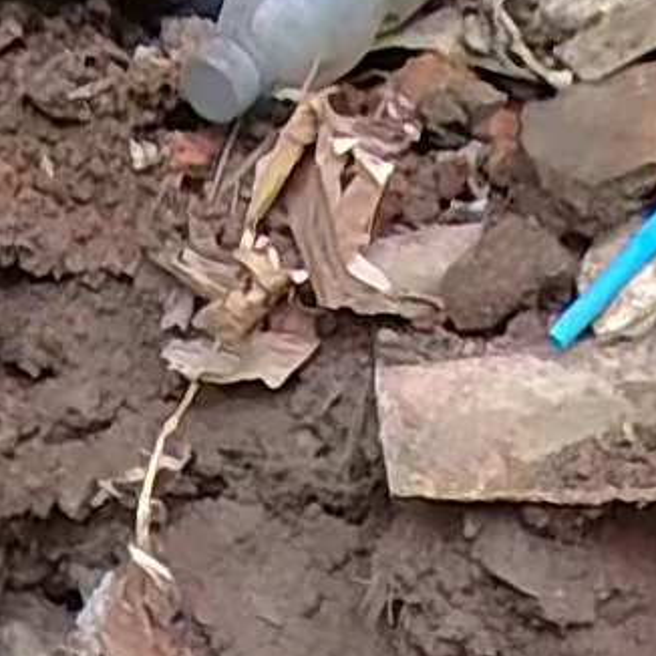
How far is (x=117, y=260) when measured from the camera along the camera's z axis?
529 millimetres

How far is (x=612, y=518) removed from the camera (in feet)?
1.511

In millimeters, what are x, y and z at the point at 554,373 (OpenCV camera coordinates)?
(81, 17, 441)

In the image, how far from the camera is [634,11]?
1.737 ft

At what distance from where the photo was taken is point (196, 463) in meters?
0.533

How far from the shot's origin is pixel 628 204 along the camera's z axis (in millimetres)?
464

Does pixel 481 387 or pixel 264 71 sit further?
pixel 264 71

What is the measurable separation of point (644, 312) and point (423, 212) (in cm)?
11.5

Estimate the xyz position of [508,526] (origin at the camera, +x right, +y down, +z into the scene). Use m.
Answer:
(0.066, 0.073, 0.447)

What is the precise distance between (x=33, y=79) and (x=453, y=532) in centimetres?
26.9

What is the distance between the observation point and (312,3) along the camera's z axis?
0.528 metres

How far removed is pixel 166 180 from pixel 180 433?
0.359ft

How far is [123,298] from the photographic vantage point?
534 millimetres

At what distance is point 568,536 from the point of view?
450 mm

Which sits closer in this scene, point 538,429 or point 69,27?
point 538,429

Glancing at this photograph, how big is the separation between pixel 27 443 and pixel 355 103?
22.3cm

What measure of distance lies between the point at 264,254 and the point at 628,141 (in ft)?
0.486

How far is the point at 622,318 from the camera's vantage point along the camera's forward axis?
448 mm

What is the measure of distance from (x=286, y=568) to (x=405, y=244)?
14.7cm

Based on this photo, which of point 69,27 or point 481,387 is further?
point 69,27

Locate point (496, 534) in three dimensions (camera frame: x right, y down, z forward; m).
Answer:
(0.062, 0.076, 0.450)
